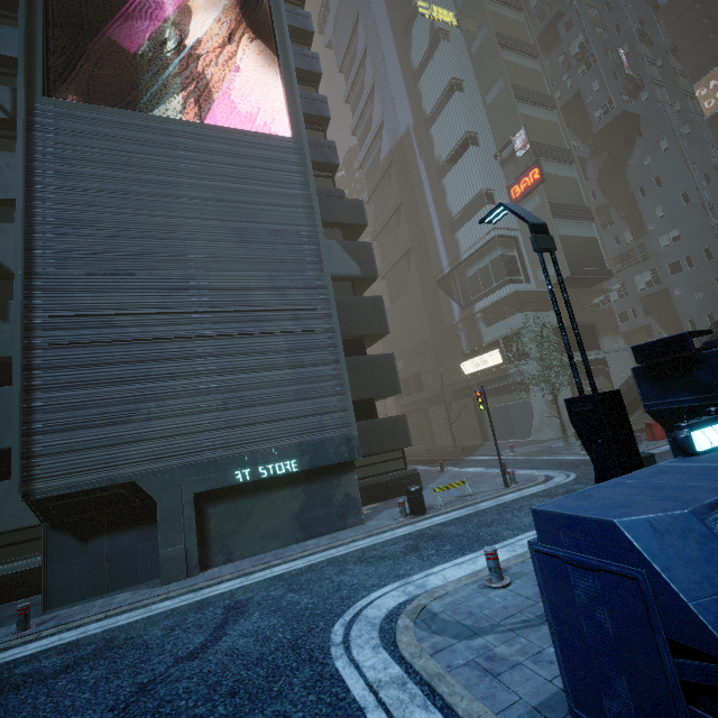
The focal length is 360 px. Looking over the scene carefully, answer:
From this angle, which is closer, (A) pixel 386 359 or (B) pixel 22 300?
(B) pixel 22 300

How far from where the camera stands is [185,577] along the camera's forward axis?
977 cm

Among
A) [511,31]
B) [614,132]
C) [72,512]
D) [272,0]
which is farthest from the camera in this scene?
[614,132]

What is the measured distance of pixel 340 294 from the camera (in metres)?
17.8

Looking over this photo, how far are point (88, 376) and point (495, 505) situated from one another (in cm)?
1298

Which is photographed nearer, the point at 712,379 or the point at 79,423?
the point at 712,379

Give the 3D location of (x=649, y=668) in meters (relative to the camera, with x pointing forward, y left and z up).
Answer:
(2.87, -2.32, -2.47)

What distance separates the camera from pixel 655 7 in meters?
42.3

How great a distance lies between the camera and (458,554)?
26.9 feet

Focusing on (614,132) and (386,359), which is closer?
(386,359)

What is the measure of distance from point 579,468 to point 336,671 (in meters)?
14.1

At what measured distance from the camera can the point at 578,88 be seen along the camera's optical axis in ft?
132

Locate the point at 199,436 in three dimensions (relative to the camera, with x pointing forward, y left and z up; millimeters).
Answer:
(10789, 4805, -2343)

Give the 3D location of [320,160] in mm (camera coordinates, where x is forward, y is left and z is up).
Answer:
(18781, 2025, 10359)

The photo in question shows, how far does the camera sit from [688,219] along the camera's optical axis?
34.8 meters

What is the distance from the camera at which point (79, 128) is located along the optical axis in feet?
38.5

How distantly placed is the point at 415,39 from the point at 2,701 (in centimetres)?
5272

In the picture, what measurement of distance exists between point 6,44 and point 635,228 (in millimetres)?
55277

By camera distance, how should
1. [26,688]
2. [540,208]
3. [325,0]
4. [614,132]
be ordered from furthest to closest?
[325,0] > [614,132] > [540,208] > [26,688]

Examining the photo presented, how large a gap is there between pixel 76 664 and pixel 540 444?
25.8 m

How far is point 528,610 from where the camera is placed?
5.51 meters

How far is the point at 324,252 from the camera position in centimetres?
1383

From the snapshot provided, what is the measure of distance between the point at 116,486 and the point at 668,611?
1164cm
